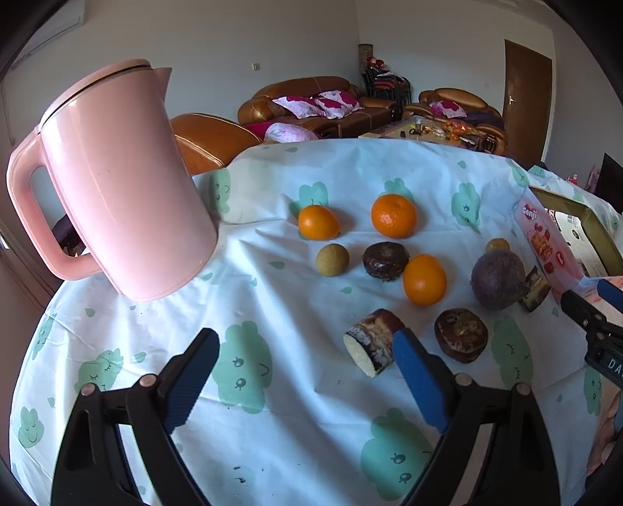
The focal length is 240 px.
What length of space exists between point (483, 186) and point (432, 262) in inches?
6.55

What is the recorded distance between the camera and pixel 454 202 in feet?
0.761

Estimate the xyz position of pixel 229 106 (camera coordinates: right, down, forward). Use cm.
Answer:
(-78.2, -166.2, 198.0)

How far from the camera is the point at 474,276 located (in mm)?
153

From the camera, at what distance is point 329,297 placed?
18.3 centimetres

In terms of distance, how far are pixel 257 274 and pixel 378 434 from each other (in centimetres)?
14.9

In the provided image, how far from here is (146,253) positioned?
17.9 cm

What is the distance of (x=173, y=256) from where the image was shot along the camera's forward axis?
199 millimetres

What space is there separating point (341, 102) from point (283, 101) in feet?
2.631

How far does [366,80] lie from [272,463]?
175.90 inches

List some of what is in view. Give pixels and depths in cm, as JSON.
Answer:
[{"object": "pink kettle", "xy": [116, 187], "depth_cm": 13.6}, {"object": "counter", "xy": [272, 311], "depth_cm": 17.4}, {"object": "cut cake-like roll", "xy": [370, 344], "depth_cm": 12.3}]

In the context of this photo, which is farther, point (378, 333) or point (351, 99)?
point (351, 99)

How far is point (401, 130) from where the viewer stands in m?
1.538

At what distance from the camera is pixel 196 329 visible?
17.2cm

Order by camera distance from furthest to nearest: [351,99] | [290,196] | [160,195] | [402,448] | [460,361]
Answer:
[351,99] > [290,196] > [160,195] > [460,361] > [402,448]

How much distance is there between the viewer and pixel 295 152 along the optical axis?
0.261 metres

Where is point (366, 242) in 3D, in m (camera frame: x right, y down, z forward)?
(0.060, -0.023, 0.225)

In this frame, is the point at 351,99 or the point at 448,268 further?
the point at 351,99
